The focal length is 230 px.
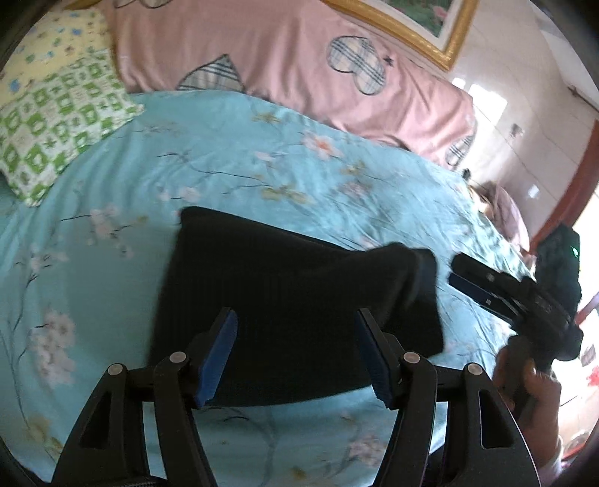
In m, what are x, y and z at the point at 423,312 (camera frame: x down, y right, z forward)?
(0.050, 0.109, 0.168)

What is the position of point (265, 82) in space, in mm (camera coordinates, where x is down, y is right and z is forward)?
(-412, -69, 447)

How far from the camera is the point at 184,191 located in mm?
274

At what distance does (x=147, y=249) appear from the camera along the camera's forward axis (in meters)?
0.204

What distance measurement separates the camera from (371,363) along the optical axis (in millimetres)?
83

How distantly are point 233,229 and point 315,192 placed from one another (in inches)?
8.61

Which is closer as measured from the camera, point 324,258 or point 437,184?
point 324,258

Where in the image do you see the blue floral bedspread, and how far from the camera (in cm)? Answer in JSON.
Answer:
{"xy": [262, 157], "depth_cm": 38.4}

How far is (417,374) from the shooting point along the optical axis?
0.061m

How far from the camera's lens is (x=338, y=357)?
149mm

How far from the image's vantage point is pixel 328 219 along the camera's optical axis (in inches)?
12.84

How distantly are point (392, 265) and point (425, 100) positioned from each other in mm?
740

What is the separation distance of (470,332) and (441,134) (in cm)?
73.6

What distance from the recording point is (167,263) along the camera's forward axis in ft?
0.667

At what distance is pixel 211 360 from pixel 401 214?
407 mm

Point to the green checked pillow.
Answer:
(56, 127)

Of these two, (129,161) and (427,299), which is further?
(129,161)

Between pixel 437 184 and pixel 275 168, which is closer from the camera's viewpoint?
pixel 275 168

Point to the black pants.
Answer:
(284, 292)

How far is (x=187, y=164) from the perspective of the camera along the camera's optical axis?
309mm
